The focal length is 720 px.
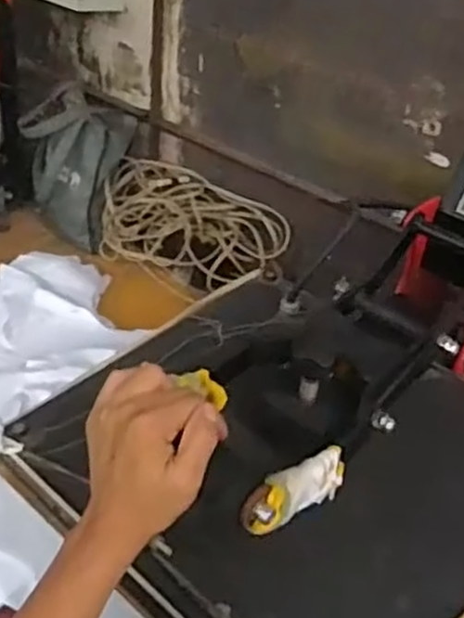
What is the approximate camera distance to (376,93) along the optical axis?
109.8 centimetres

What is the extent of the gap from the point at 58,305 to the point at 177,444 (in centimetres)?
75.2

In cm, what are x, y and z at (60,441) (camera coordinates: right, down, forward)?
(-15.4, 11.6, 65.3)

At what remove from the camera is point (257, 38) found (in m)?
1.14

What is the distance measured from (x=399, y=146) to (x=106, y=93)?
63.2cm

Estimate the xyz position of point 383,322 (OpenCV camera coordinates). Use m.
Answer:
(0.145, 0.010, 0.707)

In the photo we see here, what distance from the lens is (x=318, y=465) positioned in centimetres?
54.6

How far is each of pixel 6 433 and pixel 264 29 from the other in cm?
78.5

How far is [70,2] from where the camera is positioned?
123.0 cm

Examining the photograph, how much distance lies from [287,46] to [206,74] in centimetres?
17.0

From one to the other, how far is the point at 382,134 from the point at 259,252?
289 mm

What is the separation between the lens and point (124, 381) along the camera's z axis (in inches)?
20.65

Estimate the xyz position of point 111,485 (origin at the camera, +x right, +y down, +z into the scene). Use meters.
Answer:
(-0.080, 0.114, 0.487)

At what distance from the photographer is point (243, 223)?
1.27 m

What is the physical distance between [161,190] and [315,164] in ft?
0.95

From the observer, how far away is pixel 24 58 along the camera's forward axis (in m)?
1.67

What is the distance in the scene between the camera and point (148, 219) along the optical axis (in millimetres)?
1317

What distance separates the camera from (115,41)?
4.444 ft
